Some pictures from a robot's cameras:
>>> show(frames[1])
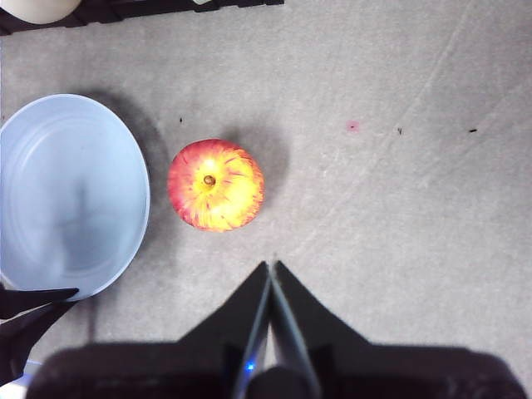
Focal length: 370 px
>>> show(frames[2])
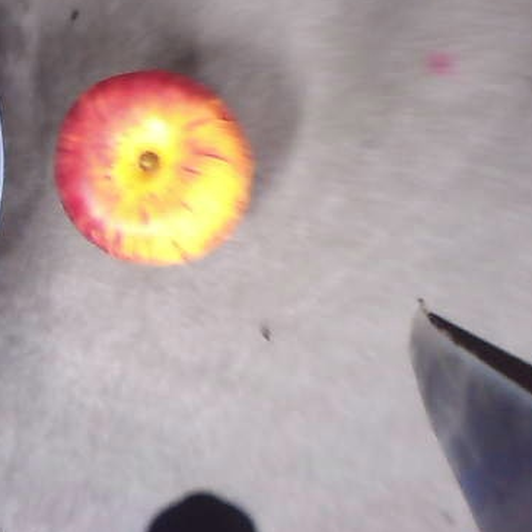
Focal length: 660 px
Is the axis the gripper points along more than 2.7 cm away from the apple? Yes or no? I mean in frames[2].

no

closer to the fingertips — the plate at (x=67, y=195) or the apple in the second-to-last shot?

apple

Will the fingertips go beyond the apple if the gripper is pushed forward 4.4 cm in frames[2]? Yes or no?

no

